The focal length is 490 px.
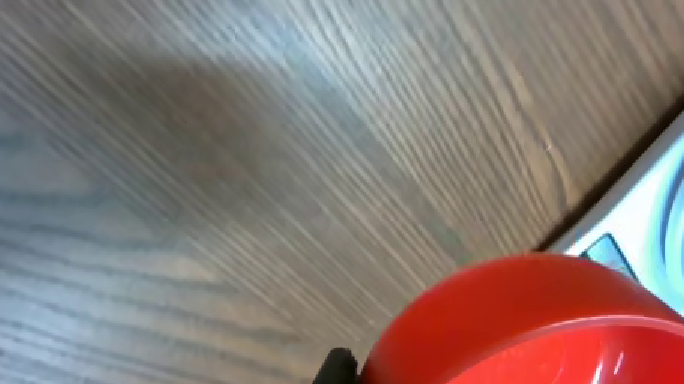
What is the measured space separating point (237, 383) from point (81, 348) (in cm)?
7.0

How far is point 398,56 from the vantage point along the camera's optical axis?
206mm

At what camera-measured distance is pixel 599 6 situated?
0.758 feet

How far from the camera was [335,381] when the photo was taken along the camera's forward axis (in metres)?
0.08

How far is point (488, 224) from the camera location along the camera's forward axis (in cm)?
25.5

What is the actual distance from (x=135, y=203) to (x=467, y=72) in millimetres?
150

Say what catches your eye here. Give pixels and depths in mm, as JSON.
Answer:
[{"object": "red cup", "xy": [575, 368], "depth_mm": 99}]

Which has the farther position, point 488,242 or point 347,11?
point 488,242

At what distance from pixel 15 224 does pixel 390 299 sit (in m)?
0.16

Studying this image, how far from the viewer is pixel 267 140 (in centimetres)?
20.0

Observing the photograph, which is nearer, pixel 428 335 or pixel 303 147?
pixel 428 335

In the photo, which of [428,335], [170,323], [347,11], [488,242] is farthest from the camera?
[488,242]

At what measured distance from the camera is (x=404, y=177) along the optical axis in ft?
0.75

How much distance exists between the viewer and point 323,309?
238 millimetres

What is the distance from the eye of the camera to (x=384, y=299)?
9.78 inches

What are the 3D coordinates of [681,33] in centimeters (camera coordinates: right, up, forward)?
(18.9, 8.8, 25.6)

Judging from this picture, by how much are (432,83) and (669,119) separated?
166 millimetres

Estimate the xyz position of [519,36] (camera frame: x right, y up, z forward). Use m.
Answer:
(0.083, 0.072, 0.222)
